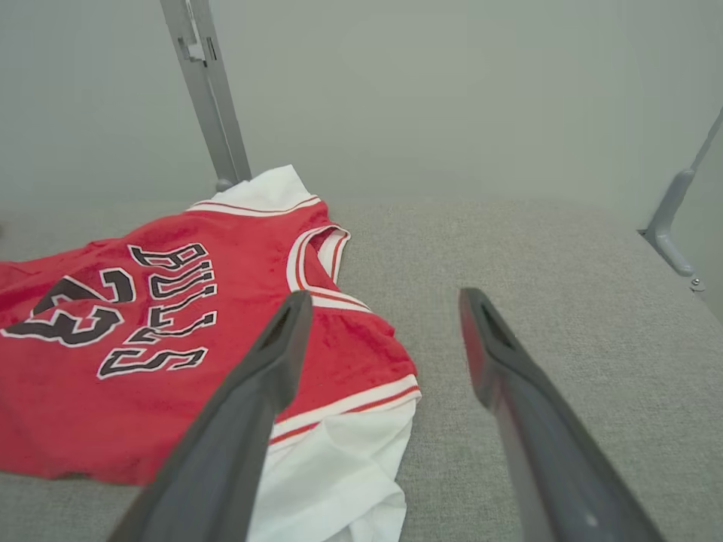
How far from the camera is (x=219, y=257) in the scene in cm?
35.7

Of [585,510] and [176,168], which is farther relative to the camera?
[176,168]

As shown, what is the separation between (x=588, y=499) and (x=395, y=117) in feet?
2.433

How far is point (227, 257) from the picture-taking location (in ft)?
1.174

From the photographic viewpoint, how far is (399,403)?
0.239 m

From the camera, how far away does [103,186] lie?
81.9 cm

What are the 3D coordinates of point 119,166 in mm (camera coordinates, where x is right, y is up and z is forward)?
(-514, 222, 790)

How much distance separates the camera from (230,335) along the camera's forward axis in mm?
287

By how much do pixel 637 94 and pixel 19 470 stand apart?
0.989 meters

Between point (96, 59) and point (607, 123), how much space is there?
3.197 ft

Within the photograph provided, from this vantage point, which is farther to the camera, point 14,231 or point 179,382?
point 14,231

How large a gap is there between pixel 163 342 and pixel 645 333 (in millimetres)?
388

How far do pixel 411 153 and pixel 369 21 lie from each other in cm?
25.0

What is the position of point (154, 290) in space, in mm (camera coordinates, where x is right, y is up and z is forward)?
(-182, -18, 329)

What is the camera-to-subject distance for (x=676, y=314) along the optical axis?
31.8 centimetres

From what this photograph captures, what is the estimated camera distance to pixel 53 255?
1.261 feet

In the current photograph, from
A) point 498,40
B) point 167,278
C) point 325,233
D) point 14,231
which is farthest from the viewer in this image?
point 498,40

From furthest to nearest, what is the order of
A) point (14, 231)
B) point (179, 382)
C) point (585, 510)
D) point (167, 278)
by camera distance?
point (14, 231) > point (167, 278) > point (179, 382) > point (585, 510)

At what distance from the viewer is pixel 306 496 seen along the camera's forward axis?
203 mm

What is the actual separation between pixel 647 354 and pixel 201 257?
39.1cm

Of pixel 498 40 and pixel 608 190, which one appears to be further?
pixel 608 190

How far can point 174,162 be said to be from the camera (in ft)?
2.568

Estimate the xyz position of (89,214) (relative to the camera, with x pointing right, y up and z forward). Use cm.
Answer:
(-34.6, 7.2, 47.3)
